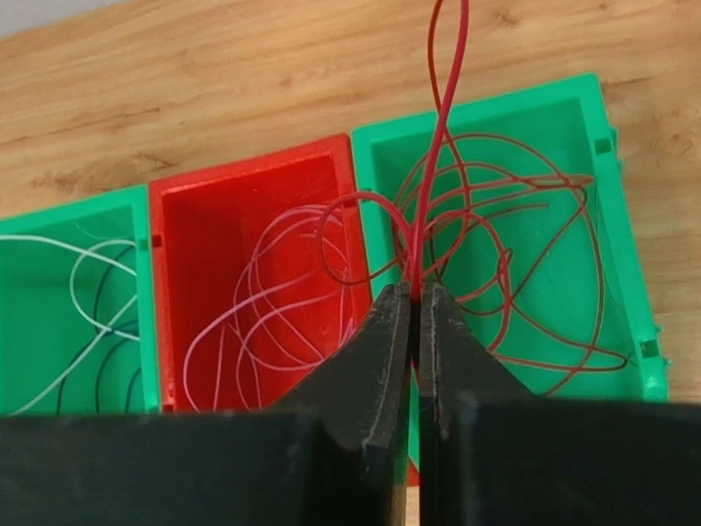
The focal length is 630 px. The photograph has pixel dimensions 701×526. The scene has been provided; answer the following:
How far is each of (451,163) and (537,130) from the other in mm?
60

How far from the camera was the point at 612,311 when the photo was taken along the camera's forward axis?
324mm

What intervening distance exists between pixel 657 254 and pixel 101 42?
42.3cm

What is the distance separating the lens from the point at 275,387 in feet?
1.295

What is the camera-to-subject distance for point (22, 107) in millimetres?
511

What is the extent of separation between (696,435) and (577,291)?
1.044ft

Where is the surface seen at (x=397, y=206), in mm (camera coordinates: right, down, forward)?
(25, -29, 323)

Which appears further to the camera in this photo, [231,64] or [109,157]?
[109,157]

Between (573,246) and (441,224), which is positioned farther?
(441,224)

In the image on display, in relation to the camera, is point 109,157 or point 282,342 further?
point 109,157

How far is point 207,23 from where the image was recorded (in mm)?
451

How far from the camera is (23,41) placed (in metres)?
0.519

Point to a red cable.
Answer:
(441, 74)

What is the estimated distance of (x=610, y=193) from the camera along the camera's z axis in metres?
0.260

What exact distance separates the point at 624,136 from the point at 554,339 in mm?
120

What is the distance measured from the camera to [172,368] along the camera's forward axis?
33.4cm

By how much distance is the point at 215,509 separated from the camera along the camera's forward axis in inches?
1.29

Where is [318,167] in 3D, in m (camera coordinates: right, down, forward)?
(-0.016, -0.050, 0.330)
